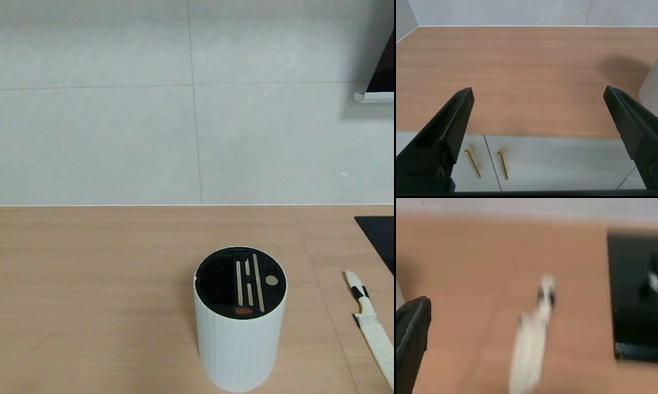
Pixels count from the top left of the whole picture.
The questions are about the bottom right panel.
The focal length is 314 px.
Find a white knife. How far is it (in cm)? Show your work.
Position in the image: (530, 355)
Edges: (515, 338), (545, 343)
Span in the image = √((545 - 515)² + (343 - 338)²) = 30 px
Real span ≈ 4.2 cm
Distance = focal length × real span / span in the image = 314 × 4.2 / 30 = 44.0 cm
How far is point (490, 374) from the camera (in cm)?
41.0
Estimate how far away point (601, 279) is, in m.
0.576
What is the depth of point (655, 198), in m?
0.788
